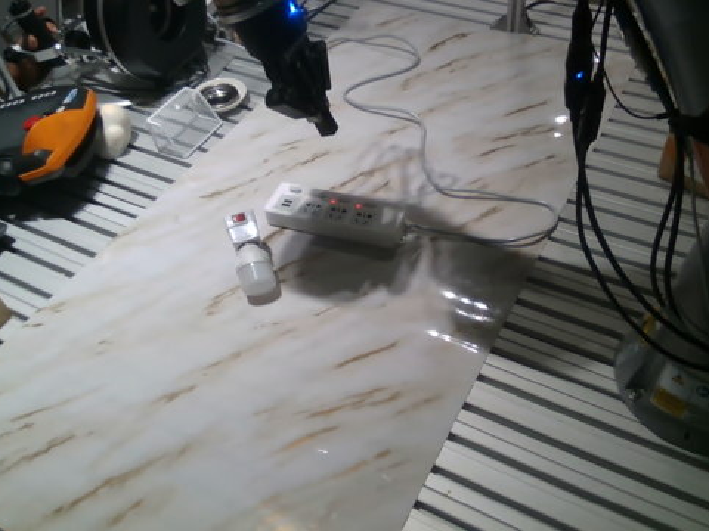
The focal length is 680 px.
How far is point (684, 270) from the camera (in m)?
0.696
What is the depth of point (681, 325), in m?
0.693
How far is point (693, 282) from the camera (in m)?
0.685
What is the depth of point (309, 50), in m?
0.791
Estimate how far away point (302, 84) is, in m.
0.786
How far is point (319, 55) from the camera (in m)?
0.826
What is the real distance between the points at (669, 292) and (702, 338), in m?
0.058
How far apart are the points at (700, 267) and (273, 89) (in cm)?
49.4
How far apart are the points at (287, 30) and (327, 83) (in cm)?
10.6
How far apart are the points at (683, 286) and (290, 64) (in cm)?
49.1
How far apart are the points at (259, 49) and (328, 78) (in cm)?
11.1
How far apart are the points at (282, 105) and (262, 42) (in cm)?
7.1
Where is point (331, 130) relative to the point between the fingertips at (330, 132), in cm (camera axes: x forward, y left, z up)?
-1.5, -0.4, -0.1
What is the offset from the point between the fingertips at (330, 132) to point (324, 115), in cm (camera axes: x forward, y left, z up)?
-2.7, 0.4, 1.4
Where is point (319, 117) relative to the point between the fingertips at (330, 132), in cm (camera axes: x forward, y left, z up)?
-2.8, 0.9, 1.2
